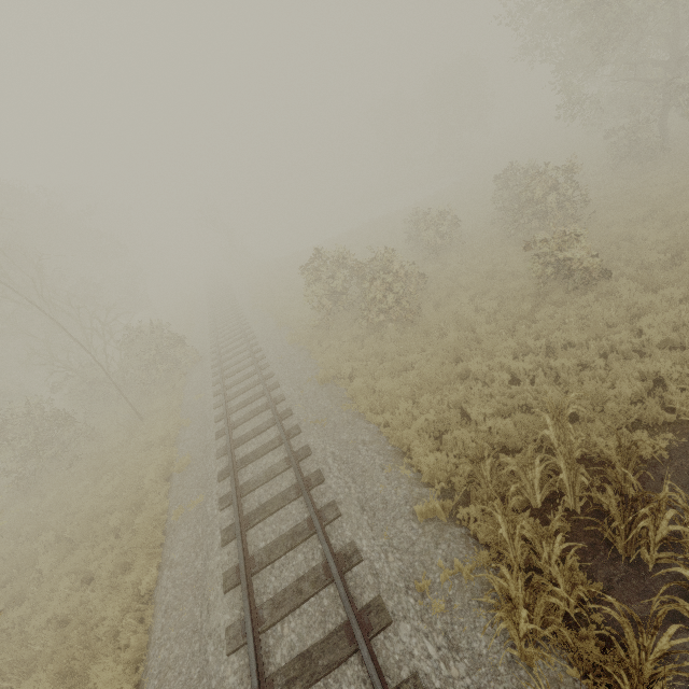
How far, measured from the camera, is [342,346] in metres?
13.9

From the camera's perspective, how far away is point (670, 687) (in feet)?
13.0

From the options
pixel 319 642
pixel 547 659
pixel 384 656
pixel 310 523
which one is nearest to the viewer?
pixel 547 659

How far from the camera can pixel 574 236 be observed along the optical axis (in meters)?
10.3

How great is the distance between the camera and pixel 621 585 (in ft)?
15.9

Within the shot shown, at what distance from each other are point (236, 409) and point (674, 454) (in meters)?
11.2

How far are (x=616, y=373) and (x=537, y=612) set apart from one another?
5577 millimetres

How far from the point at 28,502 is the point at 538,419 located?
1721cm

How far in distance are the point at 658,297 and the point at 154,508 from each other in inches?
569

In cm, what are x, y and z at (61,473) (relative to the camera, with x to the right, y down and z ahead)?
(-1108, 504, 1351)

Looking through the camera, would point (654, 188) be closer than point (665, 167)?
Yes

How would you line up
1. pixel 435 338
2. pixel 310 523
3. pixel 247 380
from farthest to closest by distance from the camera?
1. pixel 247 380
2. pixel 435 338
3. pixel 310 523

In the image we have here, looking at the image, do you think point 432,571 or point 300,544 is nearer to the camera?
point 432,571

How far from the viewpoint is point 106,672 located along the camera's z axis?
20.3ft

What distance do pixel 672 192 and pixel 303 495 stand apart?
1781cm

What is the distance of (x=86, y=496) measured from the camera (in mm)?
11492

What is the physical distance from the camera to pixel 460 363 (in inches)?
389

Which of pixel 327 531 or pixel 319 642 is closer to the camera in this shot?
pixel 319 642

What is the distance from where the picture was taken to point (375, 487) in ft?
23.6
